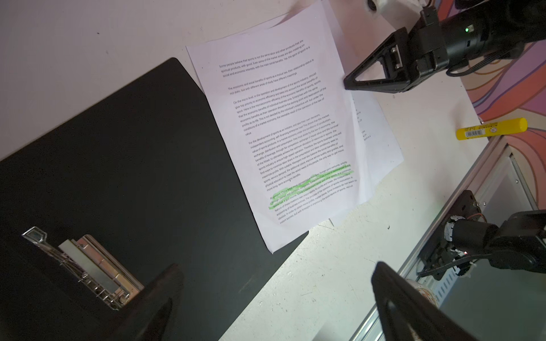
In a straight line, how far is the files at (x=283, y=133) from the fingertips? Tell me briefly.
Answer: 0.229 metres from the fingertips.
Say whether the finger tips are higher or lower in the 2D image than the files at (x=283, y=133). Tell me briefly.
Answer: In the 2D image, the finger tips appear lower than the files at (x=283, y=133).
